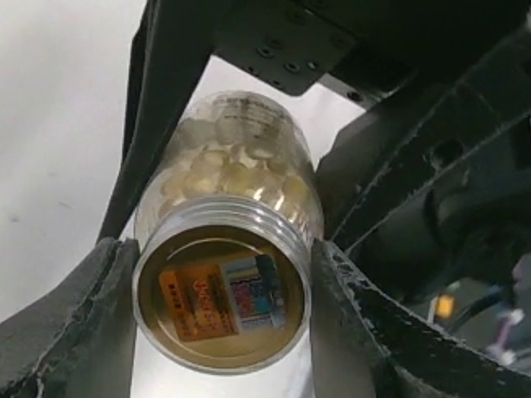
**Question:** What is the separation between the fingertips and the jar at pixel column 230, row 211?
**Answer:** 1.7 cm

